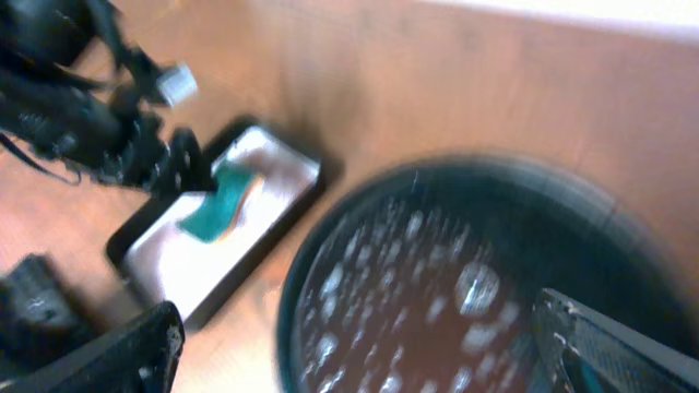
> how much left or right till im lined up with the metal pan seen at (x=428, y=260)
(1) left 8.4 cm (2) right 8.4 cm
2
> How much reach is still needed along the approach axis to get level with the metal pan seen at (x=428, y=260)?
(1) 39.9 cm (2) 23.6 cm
2
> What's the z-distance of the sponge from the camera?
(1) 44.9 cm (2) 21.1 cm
1
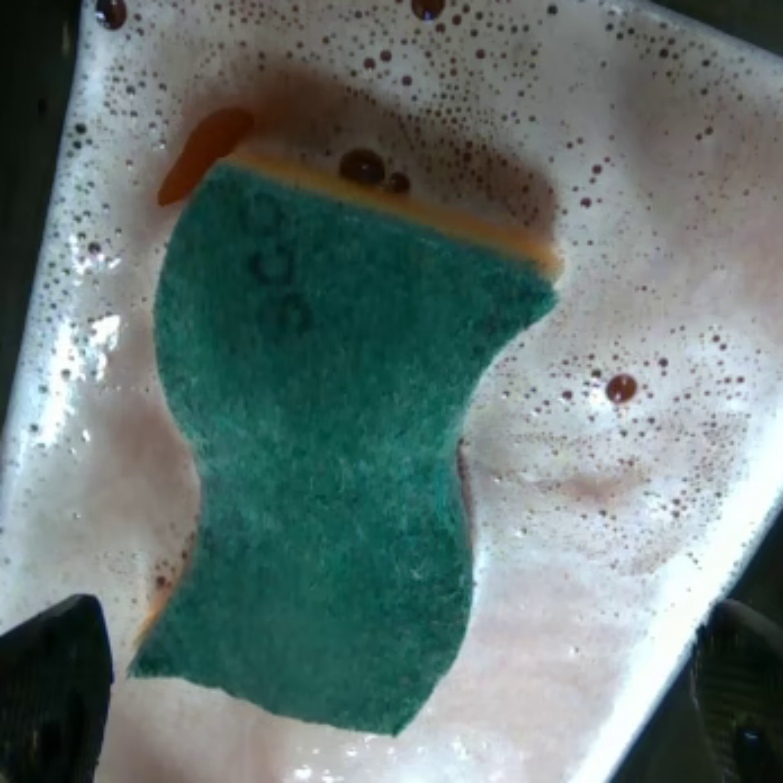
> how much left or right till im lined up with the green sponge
Left 1.1 cm.
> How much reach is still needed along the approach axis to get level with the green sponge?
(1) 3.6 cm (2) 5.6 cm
2
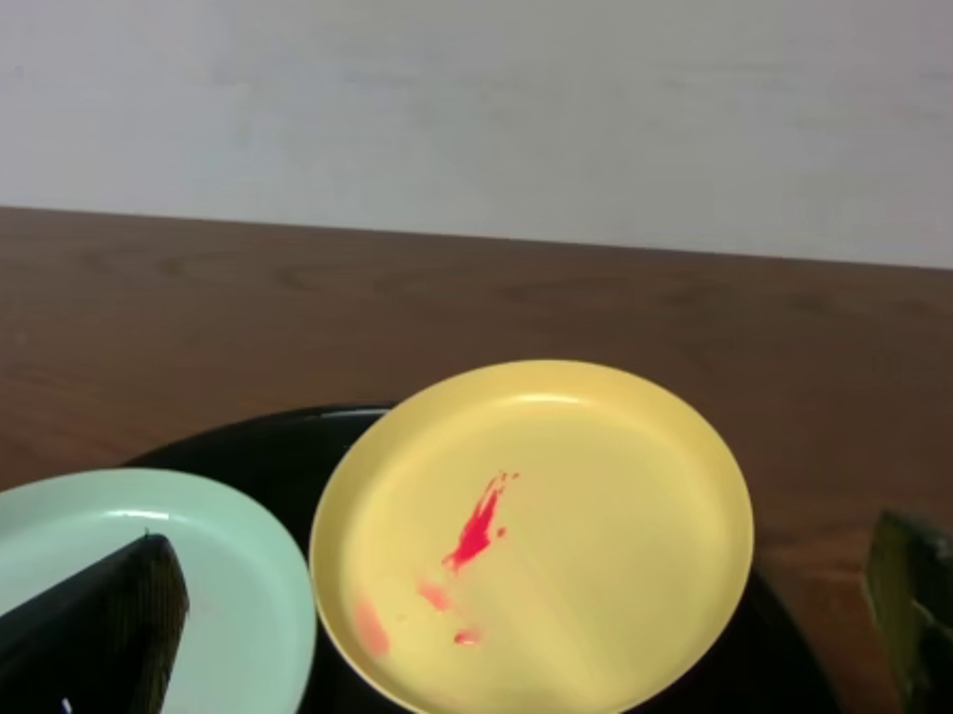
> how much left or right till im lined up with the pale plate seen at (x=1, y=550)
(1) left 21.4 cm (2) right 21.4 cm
1
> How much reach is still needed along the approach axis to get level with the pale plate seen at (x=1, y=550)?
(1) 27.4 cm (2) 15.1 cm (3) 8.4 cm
2
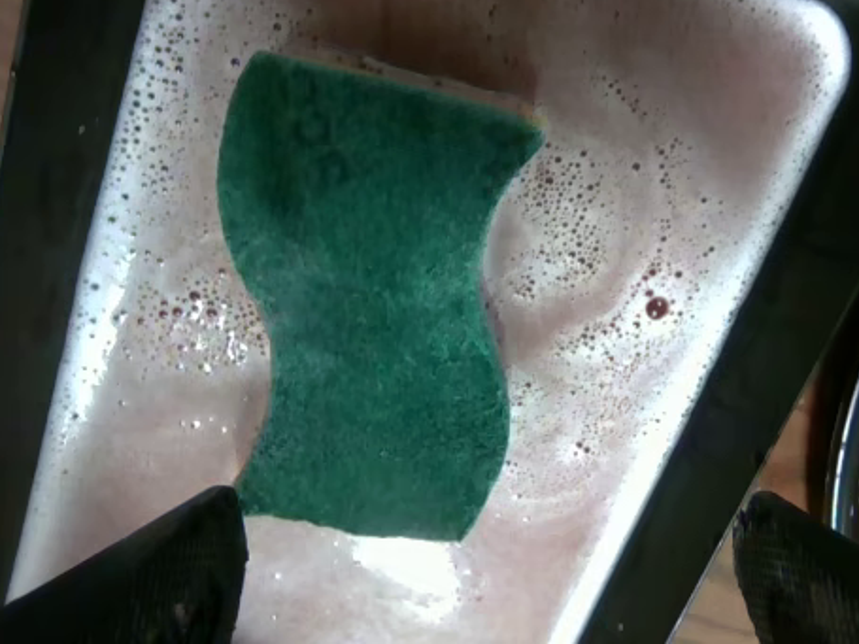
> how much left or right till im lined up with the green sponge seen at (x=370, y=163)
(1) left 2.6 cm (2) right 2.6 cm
1
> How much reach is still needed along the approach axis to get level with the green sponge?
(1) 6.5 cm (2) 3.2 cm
1
